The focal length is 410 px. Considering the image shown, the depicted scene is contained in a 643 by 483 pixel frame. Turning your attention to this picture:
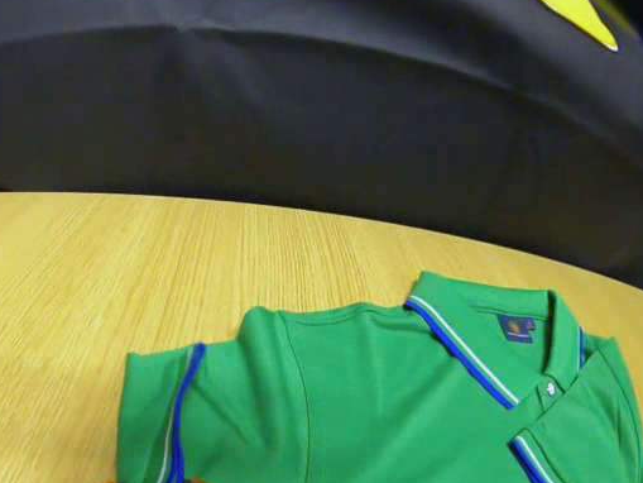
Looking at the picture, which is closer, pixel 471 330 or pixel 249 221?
pixel 471 330

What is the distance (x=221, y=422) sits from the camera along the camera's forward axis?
14.8cm

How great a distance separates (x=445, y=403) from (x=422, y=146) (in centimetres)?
25.1

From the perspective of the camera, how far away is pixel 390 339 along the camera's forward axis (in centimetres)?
22.7

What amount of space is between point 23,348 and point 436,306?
24.6 cm

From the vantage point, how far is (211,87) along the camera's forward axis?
0.307 meters

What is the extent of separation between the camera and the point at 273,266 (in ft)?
0.878

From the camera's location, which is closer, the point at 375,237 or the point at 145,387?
the point at 145,387

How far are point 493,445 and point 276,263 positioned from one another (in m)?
0.186

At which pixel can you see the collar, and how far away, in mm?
(493, 354), 231 mm

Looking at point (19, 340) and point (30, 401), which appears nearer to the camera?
point (30, 401)

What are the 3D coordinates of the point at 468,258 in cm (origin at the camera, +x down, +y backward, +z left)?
(1.0, -35.3, -13.5)

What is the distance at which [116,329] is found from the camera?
0.181 metres

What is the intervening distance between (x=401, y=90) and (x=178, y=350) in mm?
296

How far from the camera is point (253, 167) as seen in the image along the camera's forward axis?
0.348m

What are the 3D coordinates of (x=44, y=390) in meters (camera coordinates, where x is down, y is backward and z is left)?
(0.073, -0.135, 0.119)

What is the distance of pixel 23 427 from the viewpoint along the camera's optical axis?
0.113 m

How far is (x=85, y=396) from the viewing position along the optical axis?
139 mm
